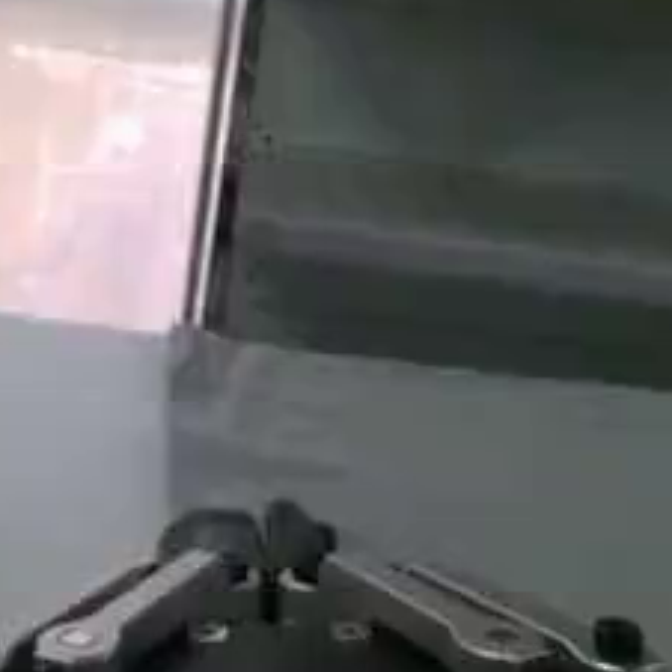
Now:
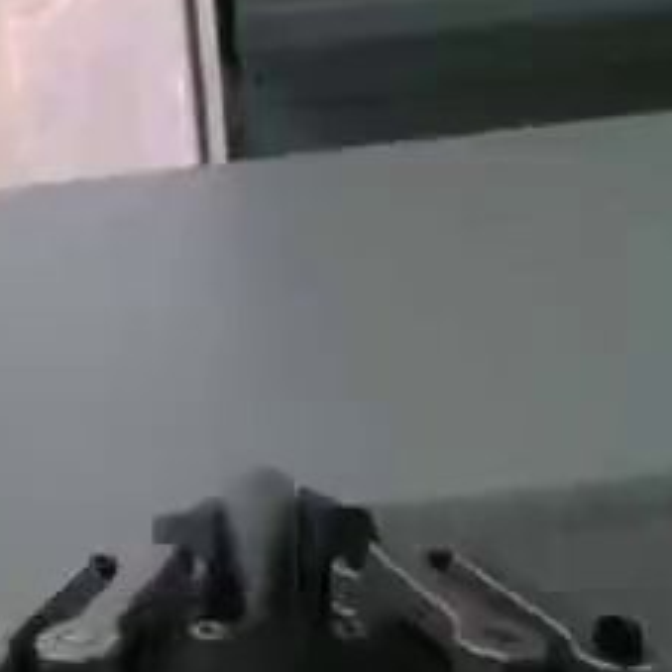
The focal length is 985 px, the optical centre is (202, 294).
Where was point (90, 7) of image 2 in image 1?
[117, 172]
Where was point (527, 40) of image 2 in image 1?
[503, 297]
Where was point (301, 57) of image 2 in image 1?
[295, 263]
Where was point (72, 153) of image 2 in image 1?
[66, 297]
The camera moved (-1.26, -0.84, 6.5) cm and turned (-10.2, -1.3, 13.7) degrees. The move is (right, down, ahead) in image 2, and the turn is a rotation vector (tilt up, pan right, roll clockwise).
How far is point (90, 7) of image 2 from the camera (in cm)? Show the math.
Same point in image 1: (117, 172)
Lens distortion: small
With the camera's turn undone = (117, 172) rotated by (10.2, 1.3, -13.7) degrees = (88, 12)
Parallax in y = 12 - 7 = 5 px, too small to triangulate
Depth: about 149.1 cm
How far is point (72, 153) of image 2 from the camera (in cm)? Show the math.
Same point in image 1: (66, 297)
Lens distortion: small
With the camera's turn undone = (66, 297) rotated by (10.2, 1.3, -13.7) degrees = (71, 152)
Parallax in x = 71 - 72 = -1 px, too small to triangulate
Depth: about 160.6 cm
